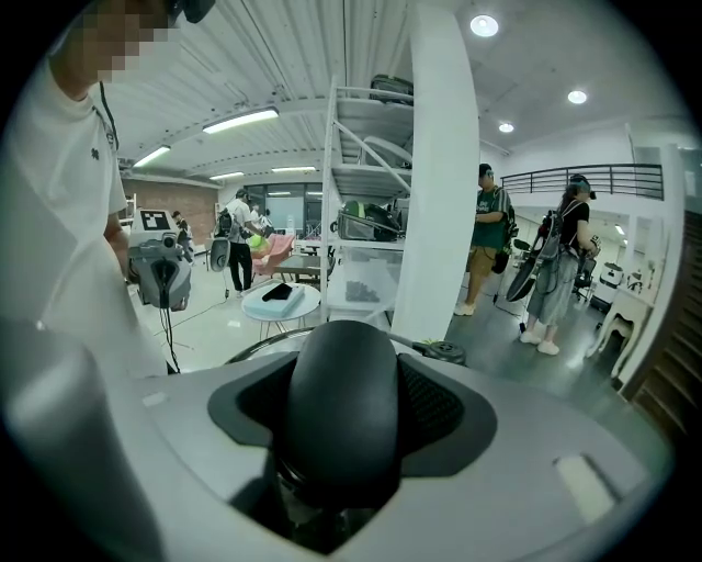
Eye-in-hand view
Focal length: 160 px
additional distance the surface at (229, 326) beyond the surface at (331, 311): 51.4 cm
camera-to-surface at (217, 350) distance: 126.5 cm
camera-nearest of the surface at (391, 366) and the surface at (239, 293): the surface at (391, 366)
